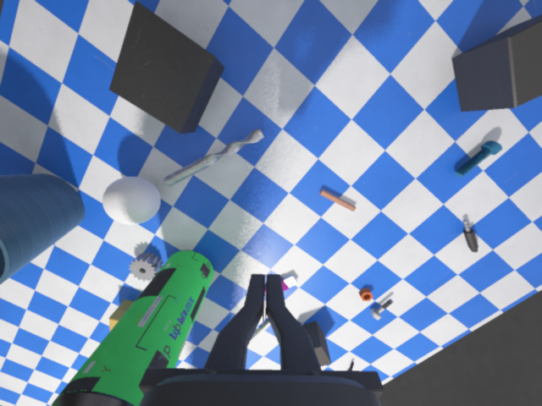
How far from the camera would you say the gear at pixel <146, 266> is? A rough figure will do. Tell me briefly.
Estimated at 22 centimeters.

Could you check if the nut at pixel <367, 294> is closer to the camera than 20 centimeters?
no

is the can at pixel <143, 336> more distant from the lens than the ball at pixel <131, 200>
no

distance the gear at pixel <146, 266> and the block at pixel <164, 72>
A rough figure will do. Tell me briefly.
Around 19 centimeters, point to point.

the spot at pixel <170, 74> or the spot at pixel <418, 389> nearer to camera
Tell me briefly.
It's the spot at pixel <170, 74>.

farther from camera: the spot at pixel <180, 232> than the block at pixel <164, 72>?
yes

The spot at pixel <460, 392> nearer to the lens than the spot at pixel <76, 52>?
no

